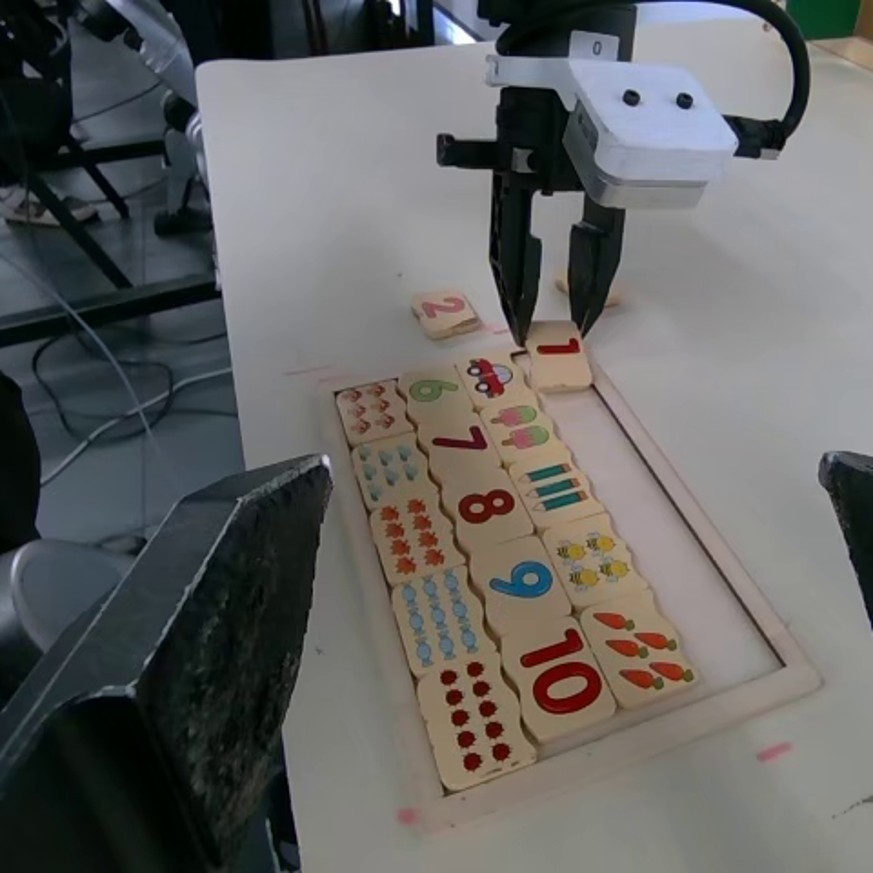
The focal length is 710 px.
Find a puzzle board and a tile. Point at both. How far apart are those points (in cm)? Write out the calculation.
Puzzle board: at (753, 668), depth ≈ 22.5 cm
Tile: at (548, 655), depth ≈ 22.6 cm
Difference across the image ≈ 6.6 cm
Depth difference = 22.6 - 22.5 = 0.1 cm
Straight-line distance = √(difference across the image² + depth difference²) = √(6.6² + 0.1²) = 6.6 cm
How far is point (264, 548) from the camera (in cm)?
7.7
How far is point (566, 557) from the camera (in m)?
0.253
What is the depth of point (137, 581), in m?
0.063
